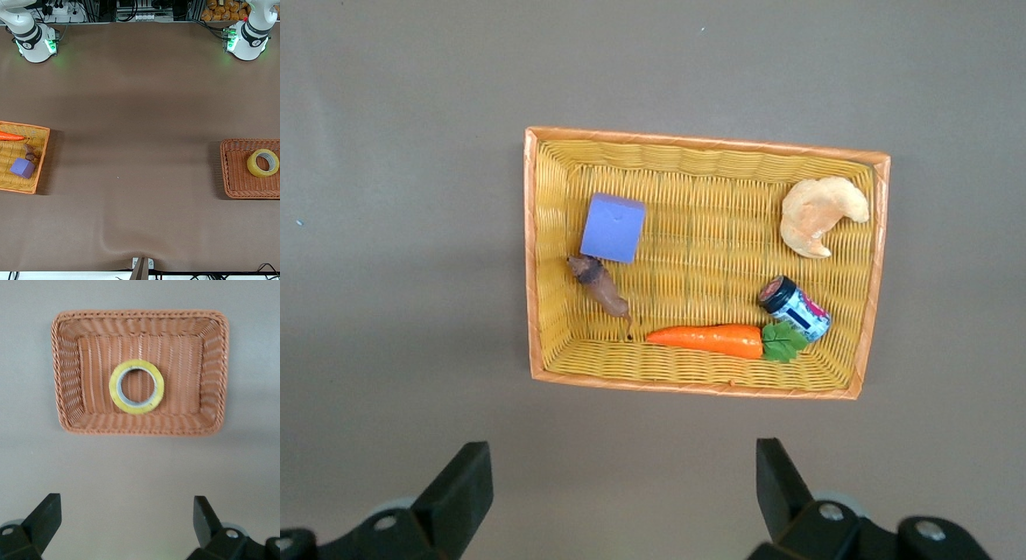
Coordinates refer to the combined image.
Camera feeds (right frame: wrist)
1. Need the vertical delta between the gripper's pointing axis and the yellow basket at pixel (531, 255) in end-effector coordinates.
Up 5.0 cm.
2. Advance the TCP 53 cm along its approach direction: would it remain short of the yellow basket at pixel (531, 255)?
No.
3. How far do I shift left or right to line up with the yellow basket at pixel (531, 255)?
Left 12.1 cm.
